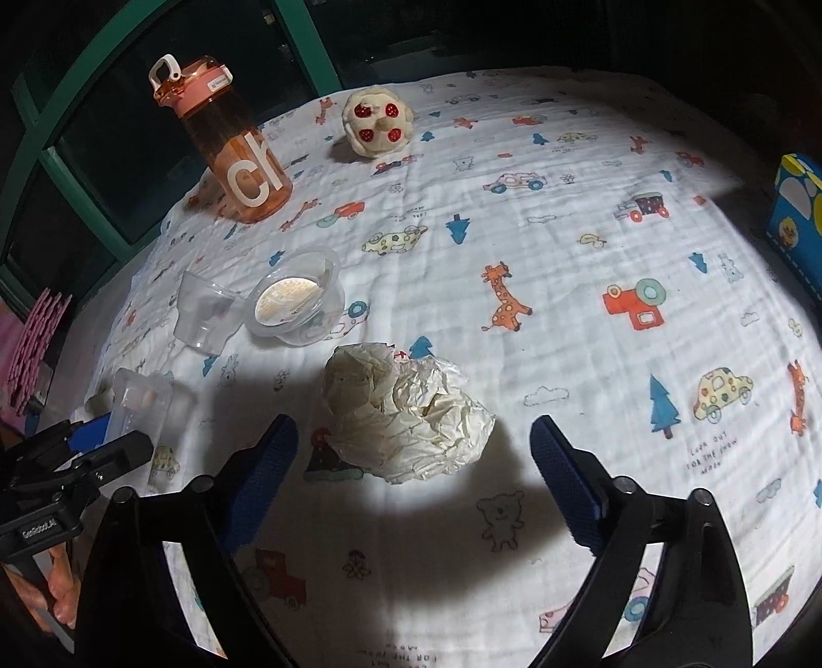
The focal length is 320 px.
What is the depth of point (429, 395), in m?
0.113
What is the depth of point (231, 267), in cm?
28.3
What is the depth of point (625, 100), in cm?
30.2
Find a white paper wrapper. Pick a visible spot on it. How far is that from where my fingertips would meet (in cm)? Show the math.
Where the fingertips would meet: pixel (416, 419), depth ≈ 12.9 cm
White paper wrapper: pixel (406, 421), depth ≈ 10.5 cm
Ahead = object depth − fingertip depth = 10.5 − 12.9 = -2.4 cm
Right of the fingertips ≈ -0.3 cm
Down from the fingertips ≈ -0.6 cm
Straight-line distance = √(ahead² + right² + down²) = √((-2.4)² + (-0.3)² + (-0.6)²) = 2.5 cm
